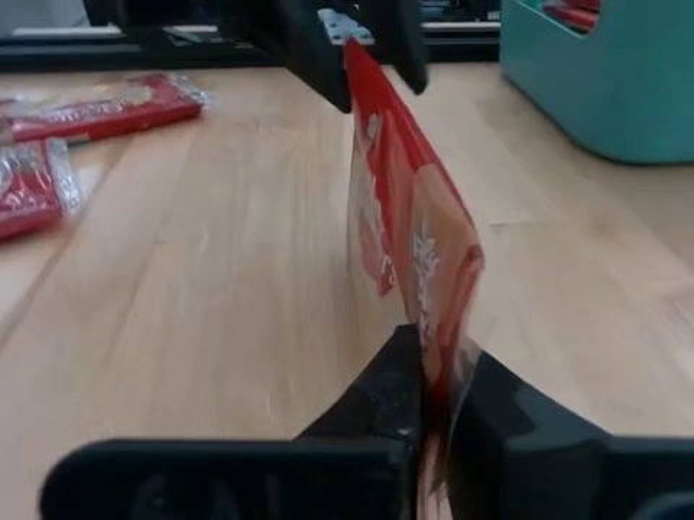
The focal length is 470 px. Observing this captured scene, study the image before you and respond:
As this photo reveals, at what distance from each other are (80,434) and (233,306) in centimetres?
7.7

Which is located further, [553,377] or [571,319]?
[571,319]

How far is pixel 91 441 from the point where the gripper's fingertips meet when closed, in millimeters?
132

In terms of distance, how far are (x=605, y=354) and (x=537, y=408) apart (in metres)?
0.155

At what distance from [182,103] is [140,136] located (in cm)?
4.6

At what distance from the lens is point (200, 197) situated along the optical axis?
29.5 cm

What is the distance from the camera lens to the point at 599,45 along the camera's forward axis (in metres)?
0.285

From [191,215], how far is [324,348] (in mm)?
131

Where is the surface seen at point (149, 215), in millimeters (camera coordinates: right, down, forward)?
(-115, -26, 280)

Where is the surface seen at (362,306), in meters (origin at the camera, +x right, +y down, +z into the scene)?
(0.007, 0.021, 0.212)

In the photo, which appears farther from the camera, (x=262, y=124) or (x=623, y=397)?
(x=262, y=124)

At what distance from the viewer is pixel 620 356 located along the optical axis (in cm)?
19.2

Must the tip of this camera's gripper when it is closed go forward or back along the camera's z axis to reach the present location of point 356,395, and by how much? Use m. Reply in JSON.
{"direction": "back", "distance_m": 0.038}

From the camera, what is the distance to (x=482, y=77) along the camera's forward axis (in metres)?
0.466

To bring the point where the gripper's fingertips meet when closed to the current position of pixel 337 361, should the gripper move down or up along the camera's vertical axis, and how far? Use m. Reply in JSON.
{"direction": "down", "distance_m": 0.023}

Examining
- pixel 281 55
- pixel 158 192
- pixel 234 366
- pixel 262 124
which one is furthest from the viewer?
pixel 262 124

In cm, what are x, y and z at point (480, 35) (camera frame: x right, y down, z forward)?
(15.2, -25.4, 51.9)

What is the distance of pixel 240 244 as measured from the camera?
0.256 m

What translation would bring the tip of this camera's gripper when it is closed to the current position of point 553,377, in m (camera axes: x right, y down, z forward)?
(0.067, 0.029, 0.076)

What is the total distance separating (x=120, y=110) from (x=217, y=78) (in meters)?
0.125

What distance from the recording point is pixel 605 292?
8.72 inches

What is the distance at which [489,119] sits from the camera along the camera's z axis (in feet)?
1.265

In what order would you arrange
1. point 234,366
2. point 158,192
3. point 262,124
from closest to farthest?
point 234,366 → point 158,192 → point 262,124

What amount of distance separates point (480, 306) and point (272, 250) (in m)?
0.112

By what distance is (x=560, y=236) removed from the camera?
25.7cm

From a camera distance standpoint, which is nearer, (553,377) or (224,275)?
(553,377)

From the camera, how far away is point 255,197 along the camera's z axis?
11.59 inches
